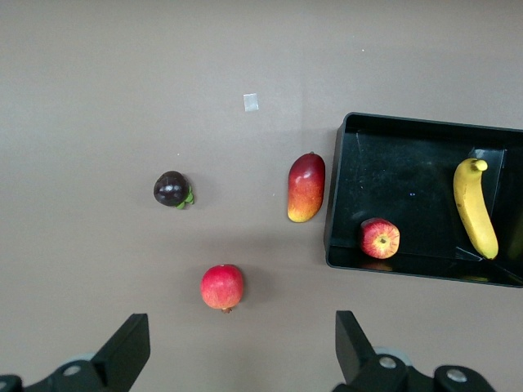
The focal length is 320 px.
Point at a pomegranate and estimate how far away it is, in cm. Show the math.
Location: (222, 286)
Edges: (221, 265), (221, 310)
Apparent size = 310 - 265 = 45 px
Physical size ≈ 8.0 cm
Depth = focal length * physical size / apparent size = 320 * 8.0 / 45 = 56.9 cm
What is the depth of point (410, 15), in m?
0.540
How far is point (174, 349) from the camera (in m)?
0.636
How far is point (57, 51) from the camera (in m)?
0.569
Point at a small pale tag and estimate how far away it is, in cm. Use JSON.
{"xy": [251, 102], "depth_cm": 56.7}
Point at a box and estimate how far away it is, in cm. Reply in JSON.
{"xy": [342, 246], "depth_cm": 59.6}
